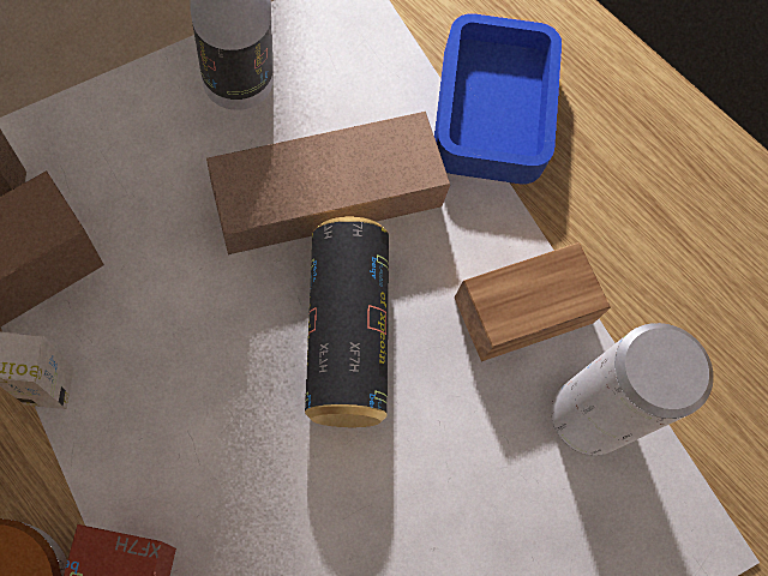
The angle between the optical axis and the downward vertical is 20 degrees.
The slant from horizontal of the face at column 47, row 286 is 90 degrees.
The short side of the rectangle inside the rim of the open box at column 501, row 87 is 68 mm.
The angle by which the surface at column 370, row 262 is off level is 28 degrees.
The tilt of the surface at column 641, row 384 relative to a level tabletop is 0 degrees.
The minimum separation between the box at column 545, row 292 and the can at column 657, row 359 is 33 mm.
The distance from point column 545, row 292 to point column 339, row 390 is 157 mm.
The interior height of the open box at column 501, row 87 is 22 mm.
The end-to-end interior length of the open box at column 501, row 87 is 106 mm.
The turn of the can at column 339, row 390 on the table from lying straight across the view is 89 degrees.
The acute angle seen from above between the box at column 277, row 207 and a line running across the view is 16 degrees.
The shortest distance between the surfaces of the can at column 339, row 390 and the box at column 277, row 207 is 6 mm.
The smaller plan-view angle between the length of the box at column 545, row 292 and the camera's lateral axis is 21 degrees.
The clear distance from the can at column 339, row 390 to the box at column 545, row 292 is 49 mm.
